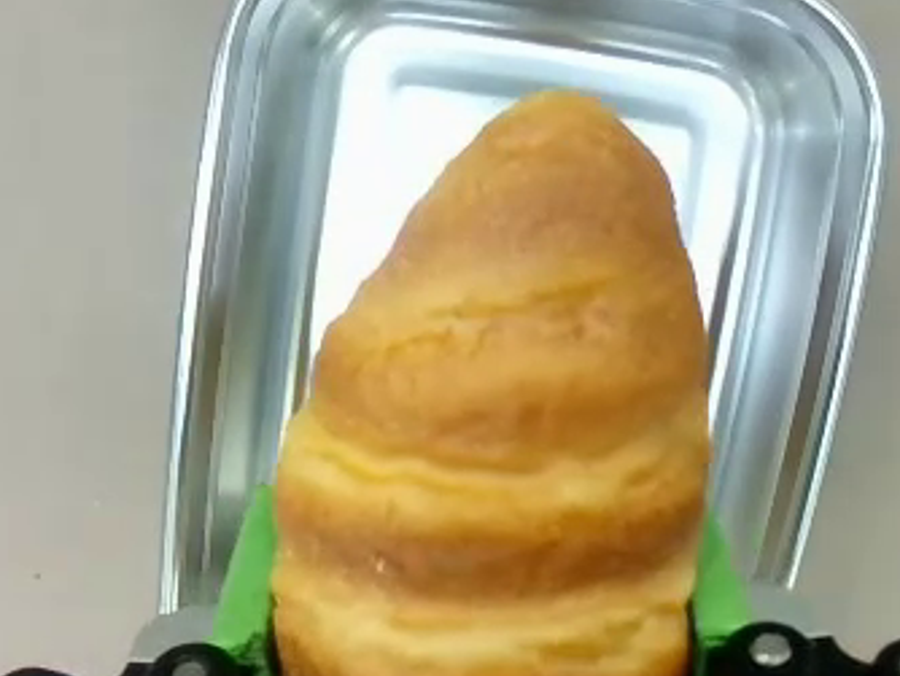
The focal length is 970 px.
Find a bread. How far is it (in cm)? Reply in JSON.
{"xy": [497, 451], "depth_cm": 10.4}
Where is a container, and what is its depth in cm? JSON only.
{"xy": [383, 33], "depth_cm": 22.4}
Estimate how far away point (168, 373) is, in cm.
24.5
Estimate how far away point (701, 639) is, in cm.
10.4
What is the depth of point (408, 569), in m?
0.10
